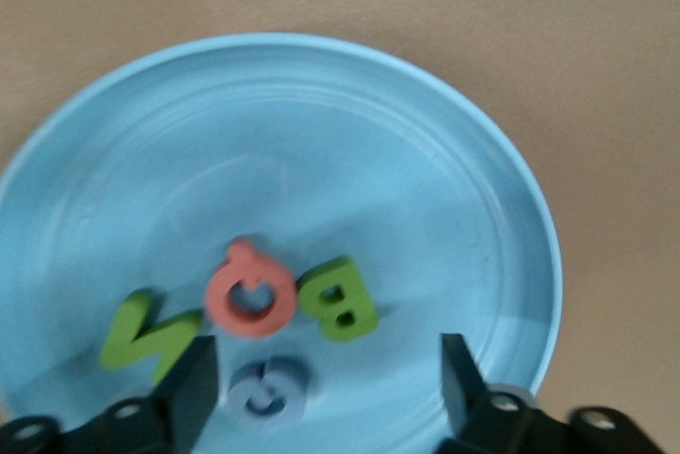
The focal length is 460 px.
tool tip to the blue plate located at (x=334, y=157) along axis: 0.8 cm
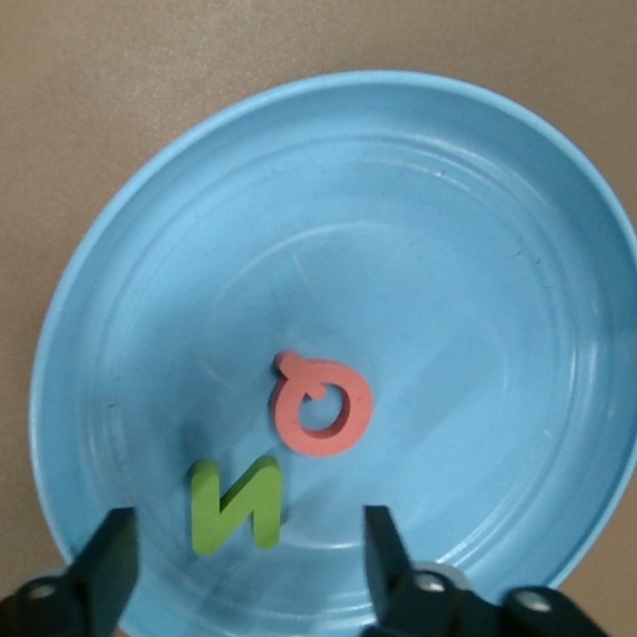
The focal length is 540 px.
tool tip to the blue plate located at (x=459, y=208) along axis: 1.9 cm
